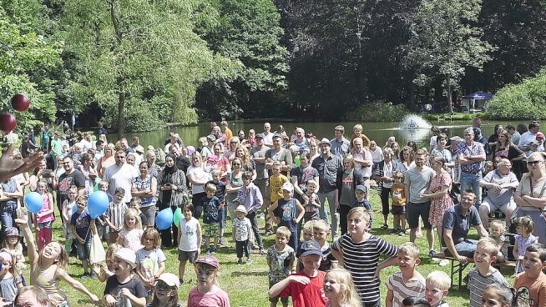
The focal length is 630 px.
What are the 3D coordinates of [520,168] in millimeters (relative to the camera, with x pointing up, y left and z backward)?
(-326, -5185, -13634)

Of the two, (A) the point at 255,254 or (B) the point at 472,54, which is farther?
(B) the point at 472,54

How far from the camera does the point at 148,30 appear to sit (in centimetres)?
2563

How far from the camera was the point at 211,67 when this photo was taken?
30164 mm

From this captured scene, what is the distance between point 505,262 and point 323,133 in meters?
32.5

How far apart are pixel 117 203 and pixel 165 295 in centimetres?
579

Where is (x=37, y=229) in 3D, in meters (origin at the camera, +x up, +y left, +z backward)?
(-1.34, 4.14, -10.83)

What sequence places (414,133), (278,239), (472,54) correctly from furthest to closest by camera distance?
(472,54) → (414,133) → (278,239)

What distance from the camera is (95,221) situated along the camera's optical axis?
10701 mm

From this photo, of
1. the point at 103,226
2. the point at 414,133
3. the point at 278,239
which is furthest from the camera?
the point at 414,133

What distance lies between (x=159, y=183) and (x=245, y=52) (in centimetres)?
3967

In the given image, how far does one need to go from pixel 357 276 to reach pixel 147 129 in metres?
35.3

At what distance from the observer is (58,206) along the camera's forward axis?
43.9 feet

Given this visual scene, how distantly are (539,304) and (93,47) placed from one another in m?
23.1

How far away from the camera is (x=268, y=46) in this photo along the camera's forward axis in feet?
171

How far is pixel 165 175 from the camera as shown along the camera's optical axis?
11914mm

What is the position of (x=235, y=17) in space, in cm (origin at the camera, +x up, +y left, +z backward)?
(1100, 310, -5119)

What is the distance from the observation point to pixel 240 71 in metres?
49.9

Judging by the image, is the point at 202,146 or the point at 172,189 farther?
the point at 202,146

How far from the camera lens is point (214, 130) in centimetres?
1764

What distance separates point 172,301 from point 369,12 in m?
43.4

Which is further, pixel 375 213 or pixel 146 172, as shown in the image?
pixel 375 213

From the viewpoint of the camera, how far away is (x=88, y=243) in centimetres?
1018
